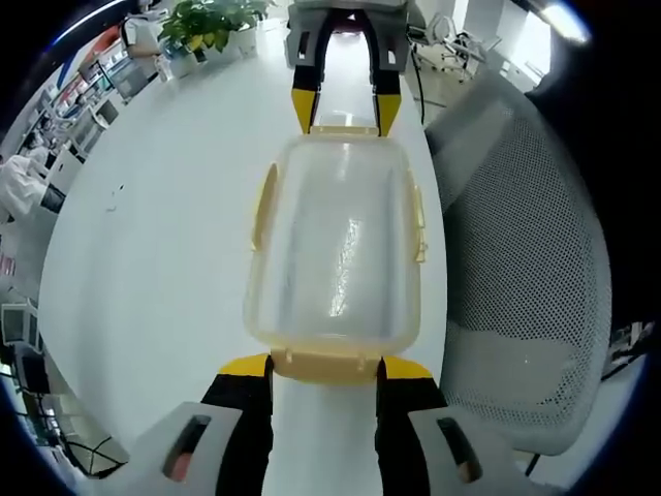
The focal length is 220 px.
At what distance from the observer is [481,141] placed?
215 millimetres

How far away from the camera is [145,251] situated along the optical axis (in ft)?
0.809

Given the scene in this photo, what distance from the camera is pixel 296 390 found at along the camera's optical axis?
191 mm

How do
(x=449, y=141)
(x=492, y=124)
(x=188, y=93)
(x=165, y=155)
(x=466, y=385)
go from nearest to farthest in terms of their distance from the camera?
(x=466, y=385) < (x=492, y=124) < (x=449, y=141) < (x=165, y=155) < (x=188, y=93)

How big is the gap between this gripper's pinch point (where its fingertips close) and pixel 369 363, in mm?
33

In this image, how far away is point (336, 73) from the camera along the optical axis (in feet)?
1.240

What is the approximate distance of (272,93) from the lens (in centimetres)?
35.4

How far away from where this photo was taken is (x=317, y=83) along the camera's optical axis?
0.457ft

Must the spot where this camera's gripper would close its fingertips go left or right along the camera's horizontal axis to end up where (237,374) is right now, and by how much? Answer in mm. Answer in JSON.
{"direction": "left", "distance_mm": 38}

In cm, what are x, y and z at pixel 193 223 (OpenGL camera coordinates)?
(-18.3, 4.3, -25.6)

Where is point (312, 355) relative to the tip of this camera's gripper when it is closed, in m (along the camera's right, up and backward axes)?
(-0.005, -0.002, 0.019)

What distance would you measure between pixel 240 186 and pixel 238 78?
420mm

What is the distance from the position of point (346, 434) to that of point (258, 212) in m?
0.227

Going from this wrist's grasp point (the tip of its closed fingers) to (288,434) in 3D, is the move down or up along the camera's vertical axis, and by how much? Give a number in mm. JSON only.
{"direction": "down", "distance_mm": 141}

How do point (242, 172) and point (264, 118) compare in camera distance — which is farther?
point (264, 118)

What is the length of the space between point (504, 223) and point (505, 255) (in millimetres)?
38

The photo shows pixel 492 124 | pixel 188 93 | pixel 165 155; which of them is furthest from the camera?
pixel 188 93

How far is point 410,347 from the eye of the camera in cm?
20.2

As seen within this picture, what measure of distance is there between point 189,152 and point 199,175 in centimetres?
8.2

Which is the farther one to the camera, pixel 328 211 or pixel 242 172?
pixel 242 172

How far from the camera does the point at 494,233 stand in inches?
7.96

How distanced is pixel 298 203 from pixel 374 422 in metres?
0.230

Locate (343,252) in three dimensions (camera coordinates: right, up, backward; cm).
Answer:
(1.3, 0.2, -17.8)

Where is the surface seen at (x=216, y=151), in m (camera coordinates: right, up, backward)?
(-0.185, 0.172, -0.300)

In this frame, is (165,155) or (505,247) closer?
(505,247)

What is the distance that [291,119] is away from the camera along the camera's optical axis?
1.035ft
